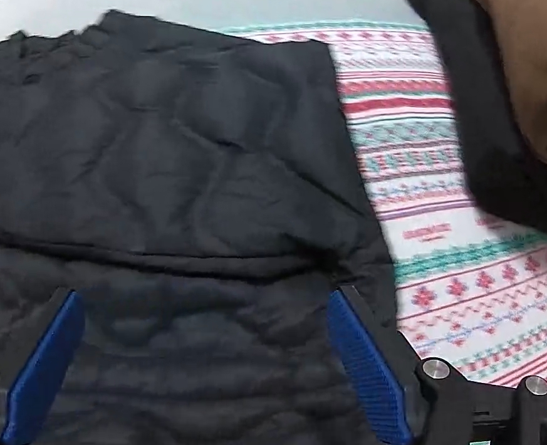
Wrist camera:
Query: Guess how far the patterned blanket at pixel (488, 282) is from the lens.
Result: 254 millimetres
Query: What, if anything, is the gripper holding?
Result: The gripper isn't holding anything.
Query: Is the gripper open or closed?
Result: Open, fingers apart
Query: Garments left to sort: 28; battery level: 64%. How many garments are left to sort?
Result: There are 28 garments left to sort.
Query: How far apart, point to point, are point (279, 138) and the patterned blanket at pixel (488, 282)?
Result: 187 millimetres
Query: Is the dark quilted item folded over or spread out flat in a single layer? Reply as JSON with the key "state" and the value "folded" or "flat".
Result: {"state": "folded"}
